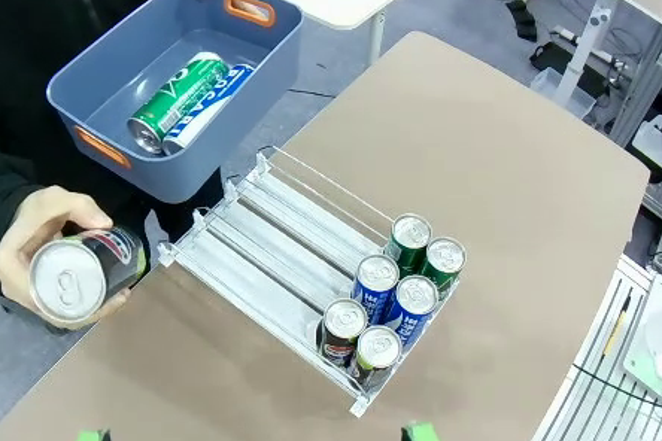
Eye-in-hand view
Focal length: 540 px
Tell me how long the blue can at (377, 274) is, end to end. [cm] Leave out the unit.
7.0
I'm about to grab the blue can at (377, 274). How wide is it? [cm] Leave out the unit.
4.4
